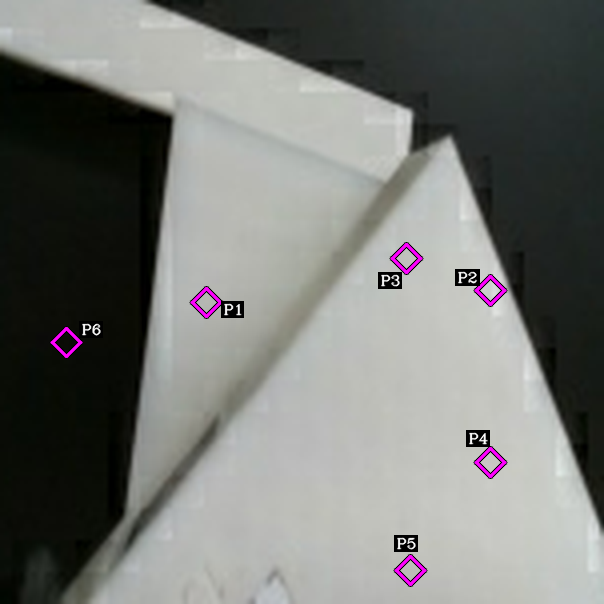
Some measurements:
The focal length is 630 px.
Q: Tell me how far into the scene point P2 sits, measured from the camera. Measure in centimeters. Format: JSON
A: {"value_cm": 10.6}
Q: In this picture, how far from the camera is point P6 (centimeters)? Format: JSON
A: {"value_cm": 26.1}
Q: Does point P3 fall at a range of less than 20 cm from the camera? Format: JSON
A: {"value": true}
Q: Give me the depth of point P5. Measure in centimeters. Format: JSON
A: {"value_cm": 10.7}
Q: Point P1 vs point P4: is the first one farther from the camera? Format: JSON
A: {"value": true}
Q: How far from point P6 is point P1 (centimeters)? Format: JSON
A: {"value_cm": 14.8}
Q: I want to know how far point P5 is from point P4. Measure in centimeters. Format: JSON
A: {"value_cm": 1.7}
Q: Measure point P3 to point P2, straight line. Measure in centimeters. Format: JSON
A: {"value_cm": 1.5}
